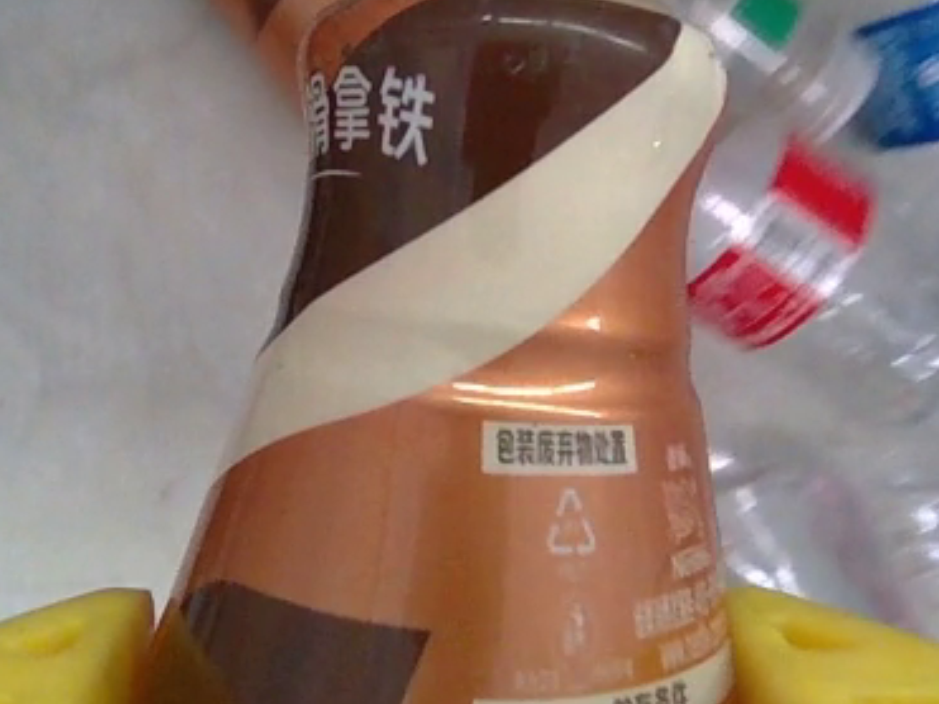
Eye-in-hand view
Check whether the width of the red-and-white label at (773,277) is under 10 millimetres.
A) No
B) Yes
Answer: A
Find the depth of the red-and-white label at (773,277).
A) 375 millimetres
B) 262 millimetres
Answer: B
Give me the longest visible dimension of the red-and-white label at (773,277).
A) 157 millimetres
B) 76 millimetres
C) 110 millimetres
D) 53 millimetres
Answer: D
